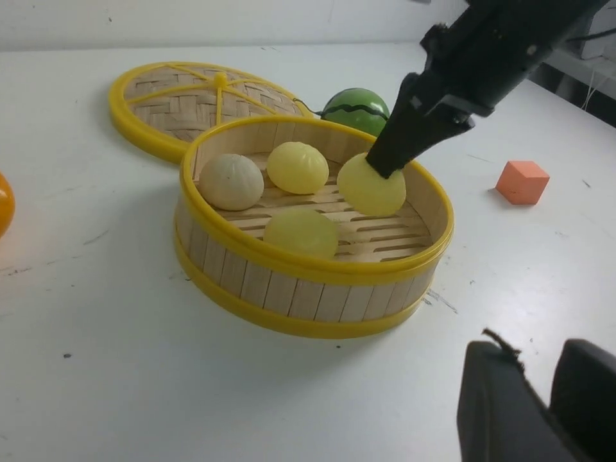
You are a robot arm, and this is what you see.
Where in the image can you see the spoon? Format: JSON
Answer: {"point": null}
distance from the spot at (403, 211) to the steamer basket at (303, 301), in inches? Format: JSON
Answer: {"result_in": 6.5}
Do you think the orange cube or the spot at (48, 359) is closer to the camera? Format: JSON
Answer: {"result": "spot at (48, 359)"}
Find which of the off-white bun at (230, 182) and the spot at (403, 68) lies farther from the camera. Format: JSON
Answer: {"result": "spot at (403, 68)"}
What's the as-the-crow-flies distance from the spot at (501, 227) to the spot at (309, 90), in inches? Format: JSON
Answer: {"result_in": 12.7}
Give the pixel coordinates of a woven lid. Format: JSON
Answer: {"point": [180, 102]}
